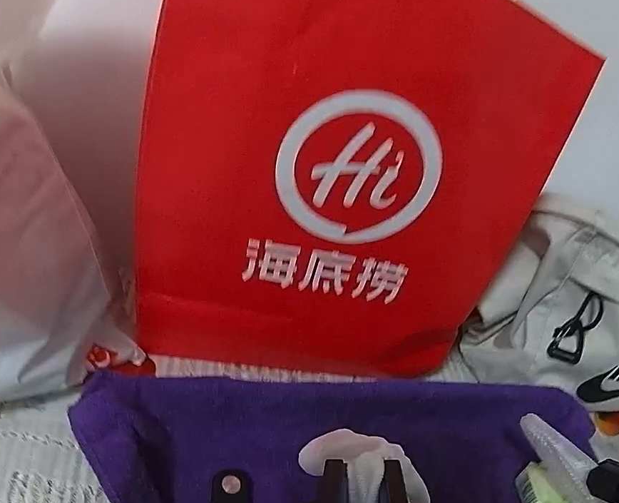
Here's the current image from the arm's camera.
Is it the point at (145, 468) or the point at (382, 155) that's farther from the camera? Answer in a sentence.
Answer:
Of the point at (145, 468) and the point at (382, 155), the one with the larger depth is the point at (382, 155).
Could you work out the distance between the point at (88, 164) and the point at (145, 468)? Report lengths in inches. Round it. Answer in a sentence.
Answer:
The distance of the point at (88, 164) from the point at (145, 468) is about 9in.
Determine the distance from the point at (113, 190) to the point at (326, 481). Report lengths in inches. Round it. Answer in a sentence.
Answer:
The point at (113, 190) and the point at (326, 481) are 11in apart.
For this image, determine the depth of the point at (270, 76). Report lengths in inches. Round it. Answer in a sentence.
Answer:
The z-distance from the camera to the point at (270, 76) is 8in.
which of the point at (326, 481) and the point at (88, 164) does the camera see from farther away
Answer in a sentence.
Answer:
Of the pair the point at (326, 481) and the point at (88, 164), the one farther out is the point at (88, 164).
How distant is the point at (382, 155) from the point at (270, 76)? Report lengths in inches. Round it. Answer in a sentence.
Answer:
The real-world distance between the point at (270, 76) and the point at (382, 155) is approximately 3in.
